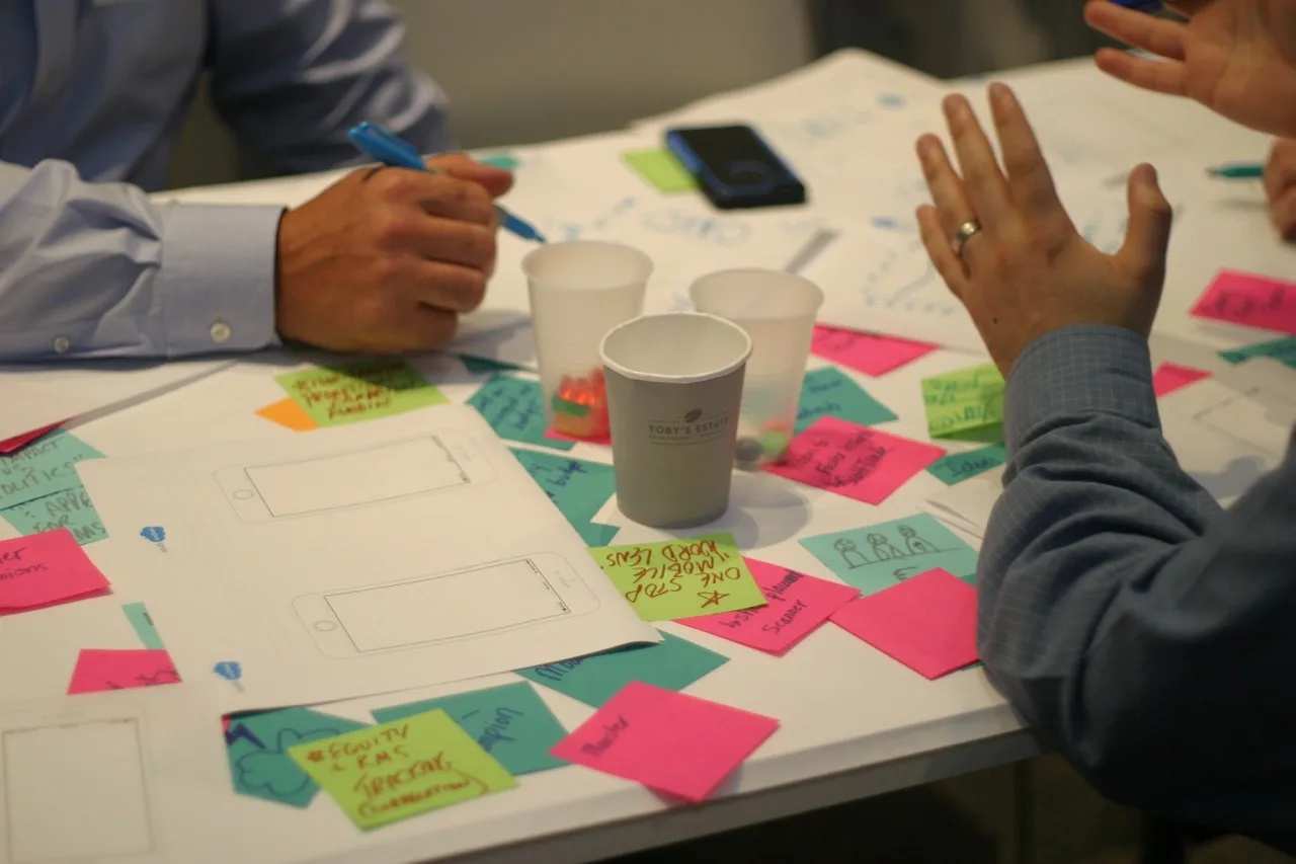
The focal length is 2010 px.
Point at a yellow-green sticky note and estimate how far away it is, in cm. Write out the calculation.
Location: (402, 768)
Opposite edges: (293, 761), (503, 768)
Size in pixels = sqrt((503 - 293)**2 + (768 - 761)**2) = 210 px
Actual size ~ 8.7 cm
Distance from the camera = focal length * actual size / size in pixels = 2010 * 8.7 / 210 = 83.3 cm
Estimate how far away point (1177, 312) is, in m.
1.23
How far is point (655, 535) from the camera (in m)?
0.99
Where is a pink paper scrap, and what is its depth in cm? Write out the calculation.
Location: (666, 740)
Opposite edges: (560, 740), (773, 733)
Size in pixels = sqrt((773 - 560)**2 + (740 - 733)**2) = 213 px
Actual size ~ 9.0 cm
Distance from the camera = focal length * actual size / size in pixels = 2010 * 9.0 / 213 = 84.9 cm
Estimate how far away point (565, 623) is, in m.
0.92
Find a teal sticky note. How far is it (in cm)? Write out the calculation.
Location: (626, 670)
Opposite edges: (517, 673), (725, 656)
Size in pixels = sqrt((725 - 517)**2 + (673 - 656)**2) = 209 px
Actual size ~ 9.2 cm
Distance from the camera = focal length * actual size / size in pixels = 2010 * 9.2 / 209 = 88.5 cm
